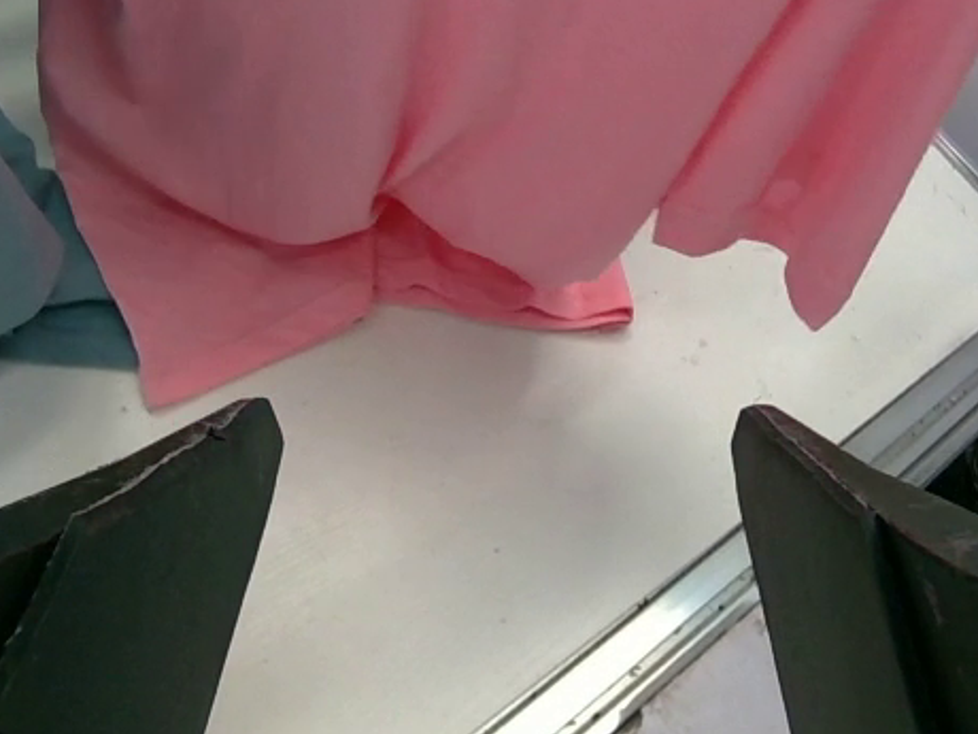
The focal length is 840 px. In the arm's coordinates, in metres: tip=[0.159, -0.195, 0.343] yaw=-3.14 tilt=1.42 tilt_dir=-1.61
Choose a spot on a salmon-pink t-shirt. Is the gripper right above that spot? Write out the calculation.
Salmon-pink t-shirt: at (371, 52)
Going straight down, the gripper lands at: (340, 673)
Gap right in the picture ≈ -0.033 m (measured parallel to the ground, though from here the point appears right of the landing spot)
Gap up in the picture ≈ 0.220 m
Picture right, in the arm's axes = (cos(yaw), sin(yaw)) = (cos(-3.14), sin(-3.14)) = (-1.000, -0.002)
Picture up, in the arm's axes = (-sin(yaw), cos(yaw)) = (0.002, -1.000)
Move = gap right · picture right + gap up · picture up = -0.033 · (-1.000, -0.002) + 0.220 · (0.002, -1.000) = (0.033, -0.220) m
New position = tip + move = (0.159, -0.195) + (0.033, -0.220) = (0.192, -0.415) m
Distance to move = √(0.033² + (-0.220)²) = 0.222 m
Lined up (within 0.02 m)? 0.222 ≥ 0.02, so no
